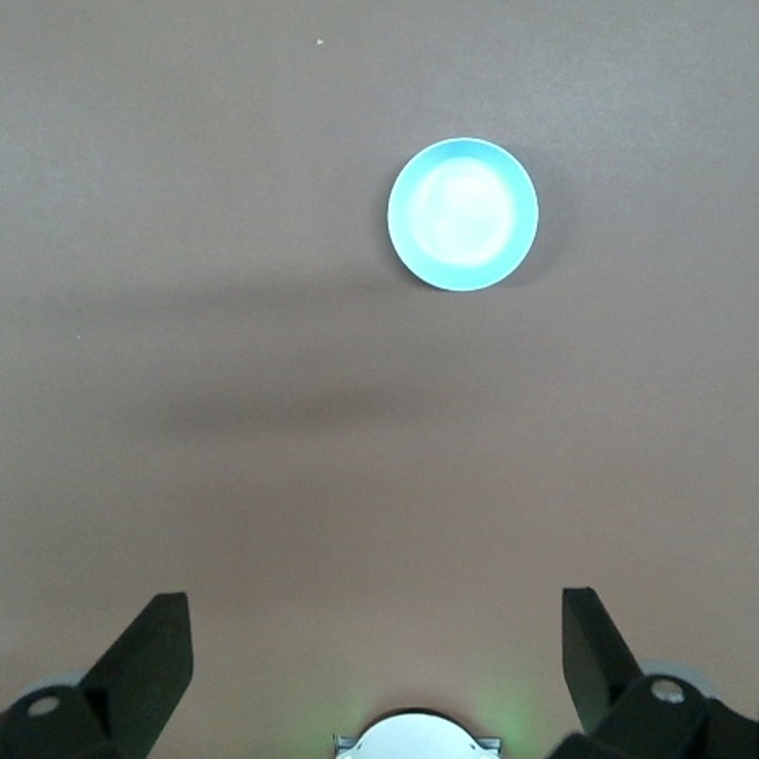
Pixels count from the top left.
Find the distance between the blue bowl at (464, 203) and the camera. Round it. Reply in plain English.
I'd estimate 55 centimeters.
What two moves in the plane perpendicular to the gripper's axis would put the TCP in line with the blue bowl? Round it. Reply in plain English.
5 centimeters to the right and 16 centimeters up, roughly.
